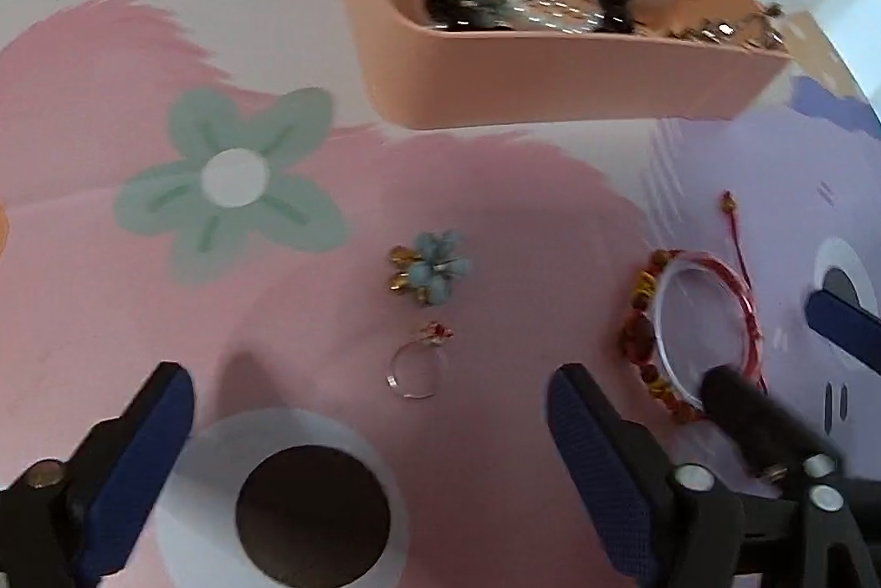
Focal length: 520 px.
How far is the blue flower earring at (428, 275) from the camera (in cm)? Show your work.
Physical size ~ 2.1 cm
Opposite edges: (427, 232), (429, 305)
Apparent size = sqrt((429 - 427)**2 + (305 - 232)**2) = 73 px
Depth = focal length * physical size / apparent size = 520 * 2.1 / 73 = 15.0 cm
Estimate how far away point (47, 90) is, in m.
0.17
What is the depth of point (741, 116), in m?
0.20
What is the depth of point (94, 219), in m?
0.15
